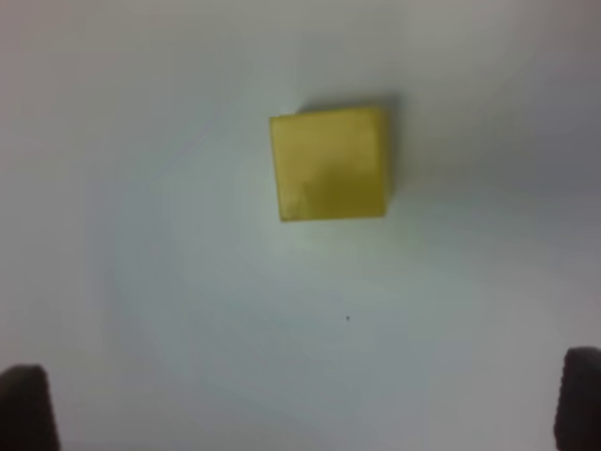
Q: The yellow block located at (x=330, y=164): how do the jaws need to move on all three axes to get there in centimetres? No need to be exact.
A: right by 2 cm; up by 1 cm; forward by 13 cm
